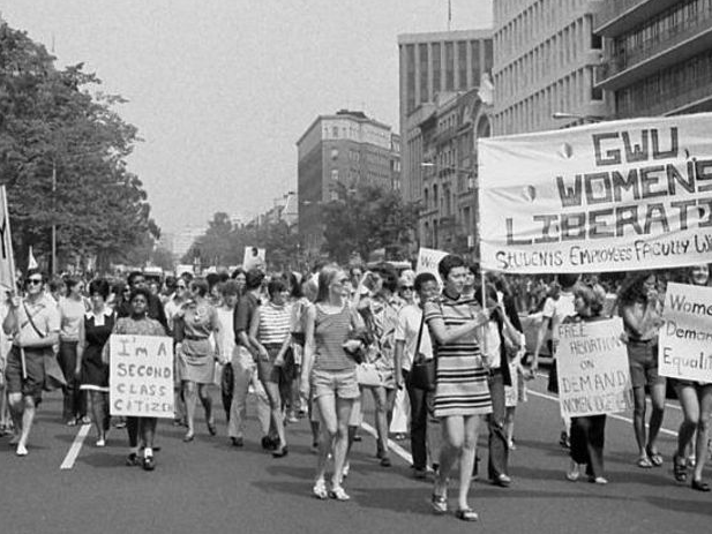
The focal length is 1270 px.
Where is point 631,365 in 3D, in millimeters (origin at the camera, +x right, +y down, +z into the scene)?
(2472, 881, 11559)

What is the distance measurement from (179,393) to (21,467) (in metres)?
5.33

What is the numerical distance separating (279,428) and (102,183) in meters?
42.6

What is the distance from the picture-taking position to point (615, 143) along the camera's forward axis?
10.1 m

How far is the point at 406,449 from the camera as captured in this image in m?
13.1

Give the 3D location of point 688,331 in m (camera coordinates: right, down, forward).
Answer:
(2.75, 0.53, 10.67)

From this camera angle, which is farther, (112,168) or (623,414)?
(112,168)

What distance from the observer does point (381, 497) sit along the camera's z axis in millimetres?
9969

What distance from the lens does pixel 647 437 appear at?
467 inches

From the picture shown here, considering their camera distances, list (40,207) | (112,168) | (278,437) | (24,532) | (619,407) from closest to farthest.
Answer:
(24,532)
(619,407)
(278,437)
(40,207)
(112,168)

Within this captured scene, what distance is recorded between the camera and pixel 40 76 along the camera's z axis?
44.4 m

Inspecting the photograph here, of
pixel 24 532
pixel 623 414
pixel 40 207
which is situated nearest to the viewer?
pixel 24 532

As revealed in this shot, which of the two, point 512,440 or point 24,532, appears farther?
point 512,440

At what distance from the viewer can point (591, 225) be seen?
9993 millimetres

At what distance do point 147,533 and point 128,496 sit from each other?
156 cm

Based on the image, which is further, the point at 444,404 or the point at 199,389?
the point at 199,389

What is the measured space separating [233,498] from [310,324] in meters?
1.68

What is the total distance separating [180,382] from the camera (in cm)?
1420

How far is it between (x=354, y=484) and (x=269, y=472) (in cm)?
100

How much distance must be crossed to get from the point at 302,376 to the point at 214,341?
473 cm

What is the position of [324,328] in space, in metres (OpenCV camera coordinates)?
(-0.26, 0.51, 10.60)

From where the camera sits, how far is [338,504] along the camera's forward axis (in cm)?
958

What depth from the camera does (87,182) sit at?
49.0 m
